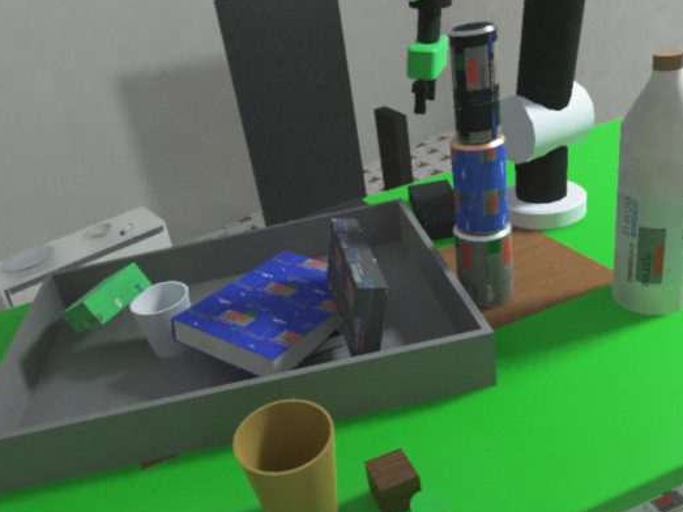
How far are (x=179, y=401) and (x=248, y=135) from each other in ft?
6.081

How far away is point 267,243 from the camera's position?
1.040m

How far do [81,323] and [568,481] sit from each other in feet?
2.146

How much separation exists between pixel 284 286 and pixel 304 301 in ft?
0.169

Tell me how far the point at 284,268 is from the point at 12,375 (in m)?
0.397

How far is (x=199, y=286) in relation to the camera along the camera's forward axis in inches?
40.98

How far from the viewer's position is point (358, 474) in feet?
2.137

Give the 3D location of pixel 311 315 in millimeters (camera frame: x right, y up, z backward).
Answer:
(-40, -77, -817)

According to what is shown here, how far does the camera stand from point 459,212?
82.6 cm

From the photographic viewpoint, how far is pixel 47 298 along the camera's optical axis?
963mm

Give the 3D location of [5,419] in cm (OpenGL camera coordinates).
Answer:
(-41.8, -20.4, -75.9)

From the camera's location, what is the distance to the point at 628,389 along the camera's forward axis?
0.706m

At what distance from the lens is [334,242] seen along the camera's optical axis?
83.7cm

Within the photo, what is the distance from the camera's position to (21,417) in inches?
31.53

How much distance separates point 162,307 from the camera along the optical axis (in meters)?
0.906

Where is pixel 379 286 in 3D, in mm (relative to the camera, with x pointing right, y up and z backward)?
(41, -34, -702)

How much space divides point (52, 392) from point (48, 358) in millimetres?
92
